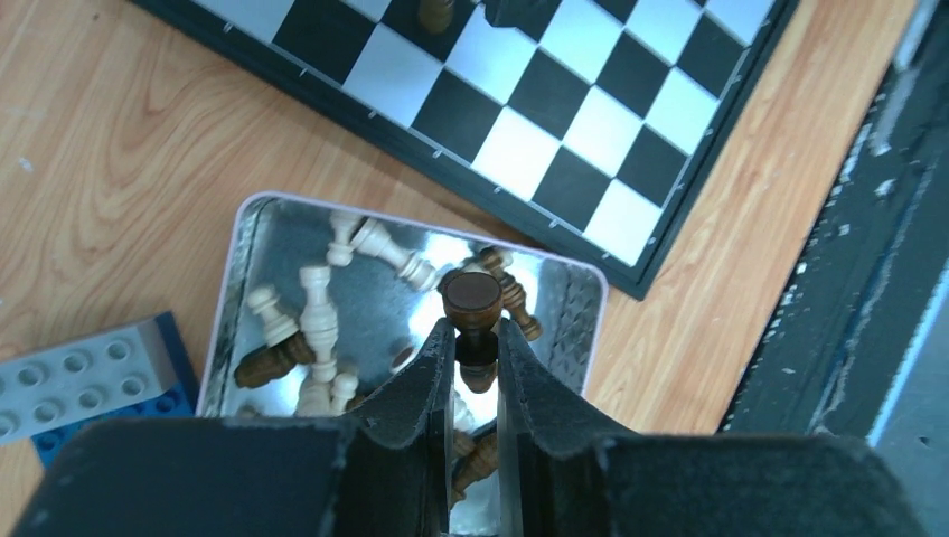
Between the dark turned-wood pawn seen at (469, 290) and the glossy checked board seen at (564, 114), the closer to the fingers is the dark turned-wood pawn.
